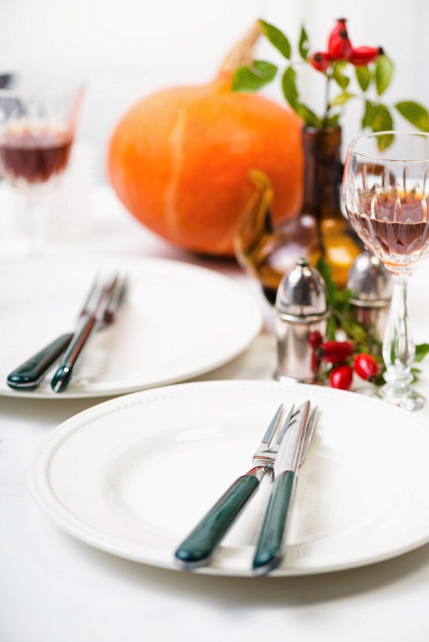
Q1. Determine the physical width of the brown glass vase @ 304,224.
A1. 11.9 centimetres

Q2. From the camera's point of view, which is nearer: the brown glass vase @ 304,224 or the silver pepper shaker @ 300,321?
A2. the silver pepper shaker

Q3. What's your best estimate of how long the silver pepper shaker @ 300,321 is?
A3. 10.3 centimetres

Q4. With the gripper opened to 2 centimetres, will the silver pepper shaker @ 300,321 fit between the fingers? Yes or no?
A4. no

